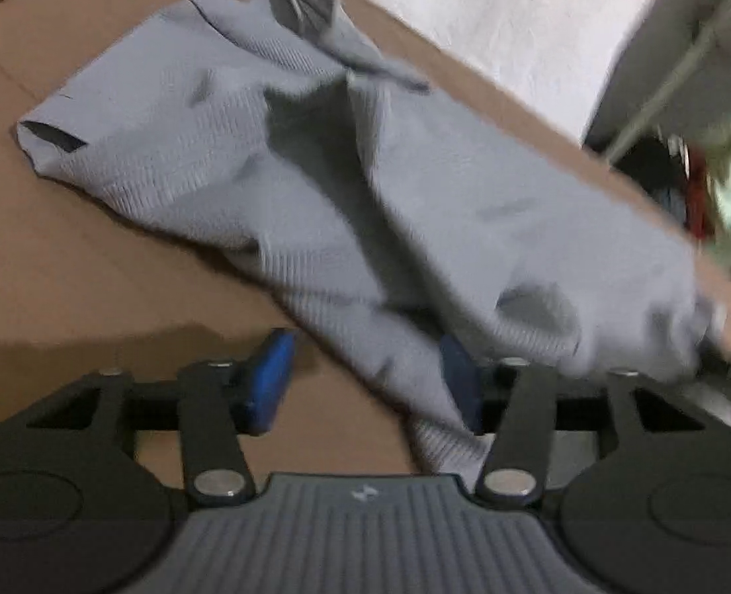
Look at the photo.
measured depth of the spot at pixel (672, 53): 78.8 cm.
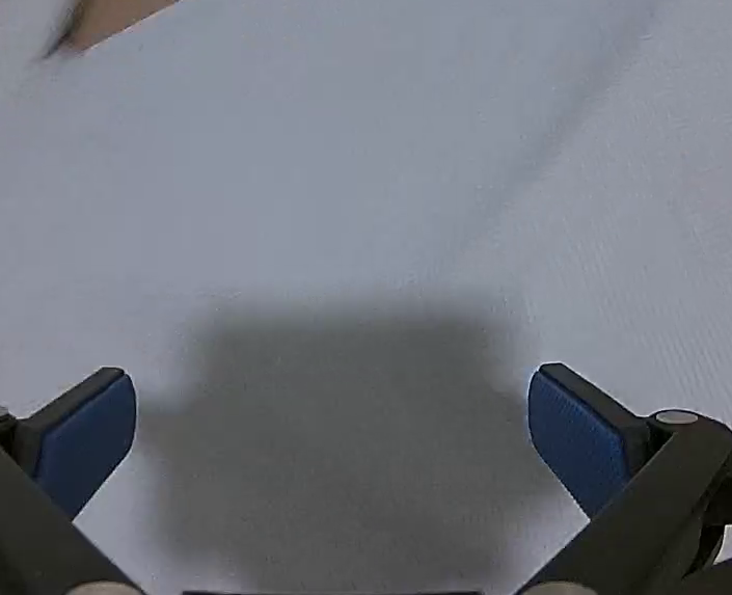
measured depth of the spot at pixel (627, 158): 27.3 cm.
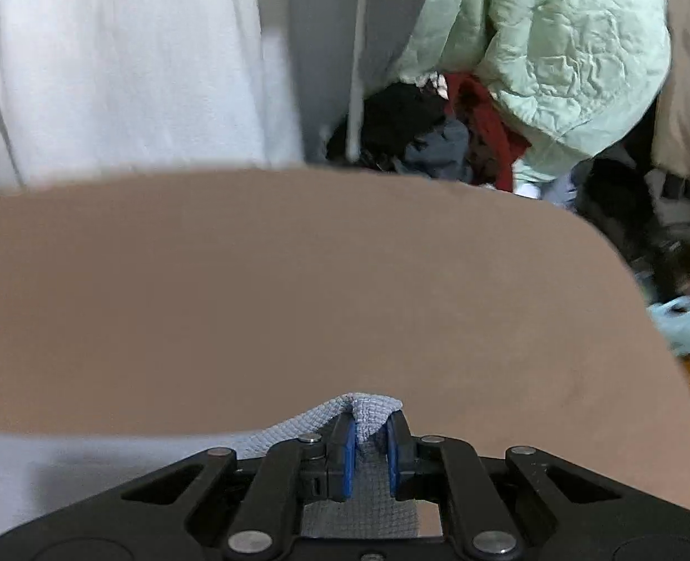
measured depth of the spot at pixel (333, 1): 69.2 cm.
